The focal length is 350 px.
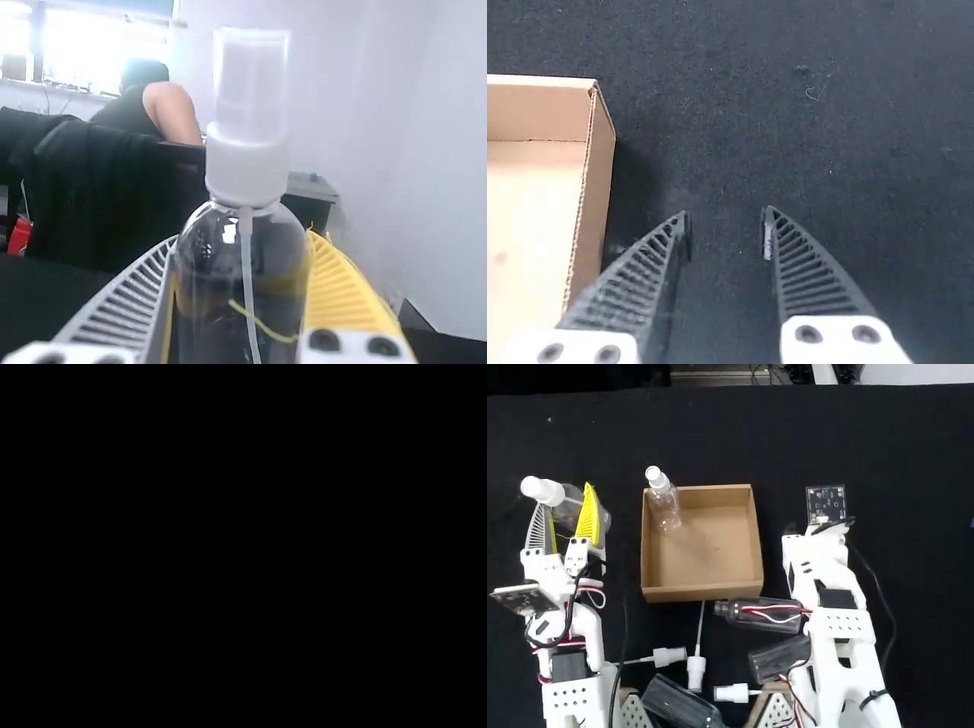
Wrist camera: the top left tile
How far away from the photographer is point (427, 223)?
1320mm

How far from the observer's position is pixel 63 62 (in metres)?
1.959

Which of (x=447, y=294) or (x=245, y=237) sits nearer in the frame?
(x=245, y=237)

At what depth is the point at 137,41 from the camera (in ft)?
6.322

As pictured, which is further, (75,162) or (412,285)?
(412,285)

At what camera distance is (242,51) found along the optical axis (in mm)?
82

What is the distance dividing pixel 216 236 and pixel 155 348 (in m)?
0.033

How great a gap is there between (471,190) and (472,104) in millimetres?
291

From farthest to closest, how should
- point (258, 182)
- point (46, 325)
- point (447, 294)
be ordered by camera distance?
point (447, 294), point (46, 325), point (258, 182)

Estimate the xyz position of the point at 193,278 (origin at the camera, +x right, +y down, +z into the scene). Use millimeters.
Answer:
(-12, 30, 102)

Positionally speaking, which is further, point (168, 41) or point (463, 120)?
point (168, 41)

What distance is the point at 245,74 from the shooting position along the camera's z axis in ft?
0.274

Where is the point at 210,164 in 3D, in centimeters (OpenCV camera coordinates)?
(-0.7, -0.4, 9.8)

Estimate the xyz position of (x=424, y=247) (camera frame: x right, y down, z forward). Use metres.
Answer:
(0.721, 0.267, 1.322)

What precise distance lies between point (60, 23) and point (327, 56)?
147.1cm

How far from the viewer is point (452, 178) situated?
120.2cm

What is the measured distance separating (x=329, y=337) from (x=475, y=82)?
4.466ft

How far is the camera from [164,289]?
0.329 ft

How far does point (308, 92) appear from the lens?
1819 millimetres

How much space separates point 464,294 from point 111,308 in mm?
1287

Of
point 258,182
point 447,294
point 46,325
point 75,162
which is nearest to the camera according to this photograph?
point 258,182

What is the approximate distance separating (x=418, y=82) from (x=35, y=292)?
5.213 ft

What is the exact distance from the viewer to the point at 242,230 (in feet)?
0.325
